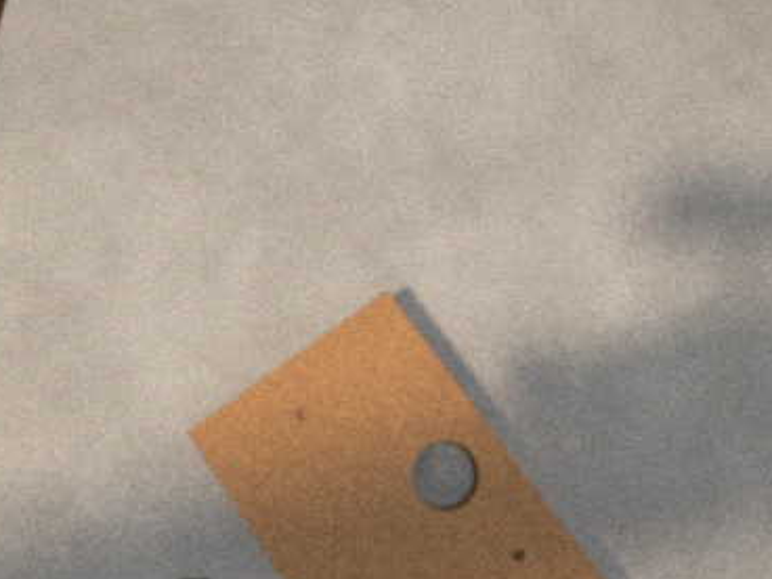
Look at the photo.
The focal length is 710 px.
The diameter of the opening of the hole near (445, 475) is 1 in.
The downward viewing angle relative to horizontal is 77°.
